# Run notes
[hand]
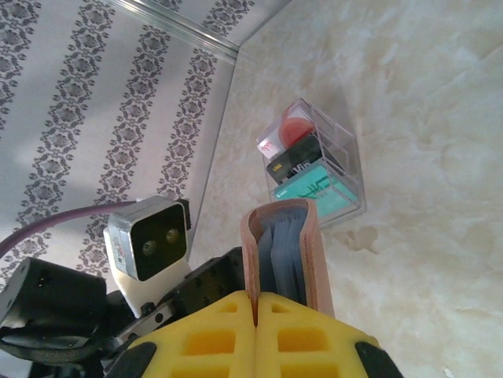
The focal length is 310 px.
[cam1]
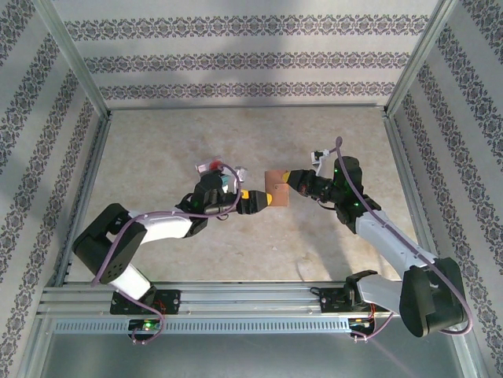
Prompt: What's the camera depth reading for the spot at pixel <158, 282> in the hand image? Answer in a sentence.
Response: From where the picture was taken, the spot at pixel <158, 282> in the hand image is about 21.3 centimeters away.

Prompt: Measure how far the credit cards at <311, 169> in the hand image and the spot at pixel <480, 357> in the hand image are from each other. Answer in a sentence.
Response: A string stretched from the credit cards at <311, 169> in the hand image to the spot at pixel <480, 357> in the hand image would measure 20.0 centimeters.

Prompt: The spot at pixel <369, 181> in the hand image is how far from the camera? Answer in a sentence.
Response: The z-distance from the camera to the spot at pixel <369, 181> in the hand image is 32.1 centimeters.

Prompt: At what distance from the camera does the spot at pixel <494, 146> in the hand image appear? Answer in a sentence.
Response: Looking through the camera, the spot at pixel <494, 146> in the hand image is about 22.7 centimeters away.

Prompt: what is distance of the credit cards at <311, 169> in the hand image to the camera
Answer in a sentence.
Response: Measured from the camera, the credit cards at <311, 169> in the hand image is 32.3 centimeters away.

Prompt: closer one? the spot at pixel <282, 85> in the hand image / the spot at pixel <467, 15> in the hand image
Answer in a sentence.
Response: Of the two, the spot at pixel <282, 85> in the hand image and the spot at pixel <467, 15> in the hand image, the one nearest the camera is the spot at pixel <467, 15> in the hand image.

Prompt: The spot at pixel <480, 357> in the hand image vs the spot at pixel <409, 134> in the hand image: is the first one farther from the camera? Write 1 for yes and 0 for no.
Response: 0

